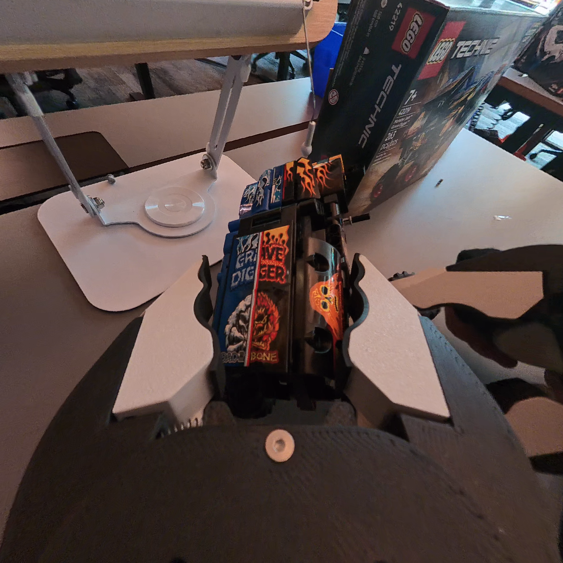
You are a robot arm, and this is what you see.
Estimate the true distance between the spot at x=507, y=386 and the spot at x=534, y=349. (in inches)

1.0in.

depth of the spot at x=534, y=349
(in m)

0.132m.

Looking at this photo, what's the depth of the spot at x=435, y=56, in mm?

166mm.

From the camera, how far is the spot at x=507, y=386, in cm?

13.0cm.

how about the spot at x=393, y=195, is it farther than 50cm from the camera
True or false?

False.

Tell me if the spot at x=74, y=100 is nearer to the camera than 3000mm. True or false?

True.

